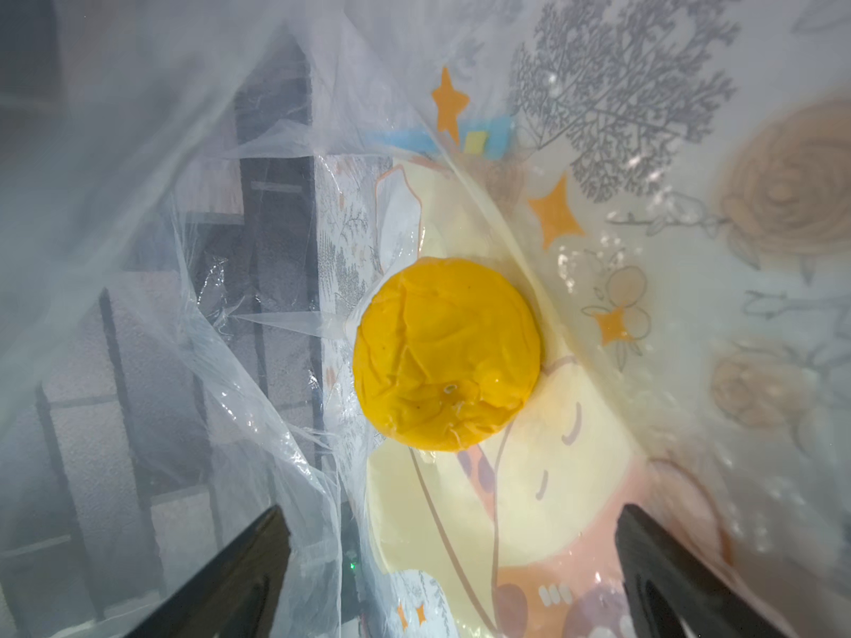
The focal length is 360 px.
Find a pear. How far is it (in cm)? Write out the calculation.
Pixel: (448, 354)
Opposite edges: (361, 324), (534, 388)
Size in pixels = √((534 − 361)² + (388 − 324)²) = 184 px
True size ≈ 6.5 cm
Depth = focal length × true size / size in pixels = 360 × 6.5 / 184 = 12.7 cm
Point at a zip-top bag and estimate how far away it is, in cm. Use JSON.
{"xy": [152, 287], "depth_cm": 51.1}
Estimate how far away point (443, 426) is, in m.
0.12
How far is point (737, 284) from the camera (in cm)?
8.0
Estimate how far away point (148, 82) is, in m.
0.46
